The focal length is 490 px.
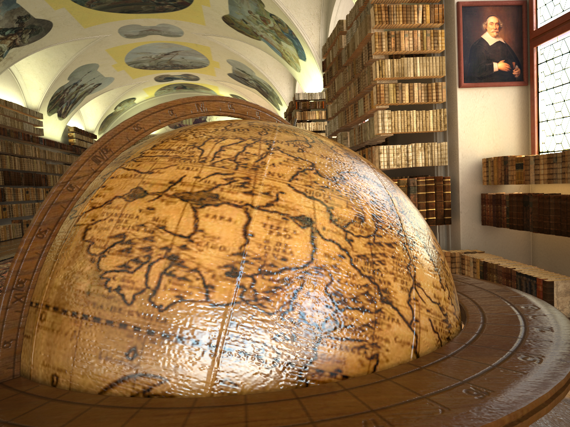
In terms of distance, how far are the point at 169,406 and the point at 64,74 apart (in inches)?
886

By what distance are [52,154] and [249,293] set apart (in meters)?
23.1

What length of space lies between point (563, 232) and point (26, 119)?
19.4 meters

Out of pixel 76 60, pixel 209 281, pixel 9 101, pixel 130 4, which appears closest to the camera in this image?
pixel 209 281

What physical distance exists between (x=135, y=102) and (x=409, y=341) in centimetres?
3141

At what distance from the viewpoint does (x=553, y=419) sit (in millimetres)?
2504

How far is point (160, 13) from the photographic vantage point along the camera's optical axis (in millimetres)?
17006

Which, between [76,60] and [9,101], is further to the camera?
[76,60]

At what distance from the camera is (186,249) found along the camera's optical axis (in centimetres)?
68

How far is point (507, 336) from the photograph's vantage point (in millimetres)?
798

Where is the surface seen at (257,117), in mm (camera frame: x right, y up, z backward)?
(-63, 241, -1123)

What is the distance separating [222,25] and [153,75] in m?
9.62

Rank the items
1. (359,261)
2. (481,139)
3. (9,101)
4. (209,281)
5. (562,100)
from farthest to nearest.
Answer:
(9,101) → (481,139) → (562,100) → (359,261) → (209,281)

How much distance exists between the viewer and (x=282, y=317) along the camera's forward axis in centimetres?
66

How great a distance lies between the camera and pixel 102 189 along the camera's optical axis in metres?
0.81

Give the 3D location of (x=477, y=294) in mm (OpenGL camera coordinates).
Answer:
(429, -158, -1099)

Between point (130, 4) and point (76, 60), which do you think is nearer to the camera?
point (130, 4)

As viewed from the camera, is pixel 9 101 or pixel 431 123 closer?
pixel 431 123

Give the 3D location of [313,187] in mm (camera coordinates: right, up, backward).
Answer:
(45, 56, -768)

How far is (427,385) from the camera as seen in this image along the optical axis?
624 millimetres

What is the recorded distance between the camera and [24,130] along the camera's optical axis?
18.7m

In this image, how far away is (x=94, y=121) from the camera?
28.1 meters

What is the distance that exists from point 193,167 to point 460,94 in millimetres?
5791
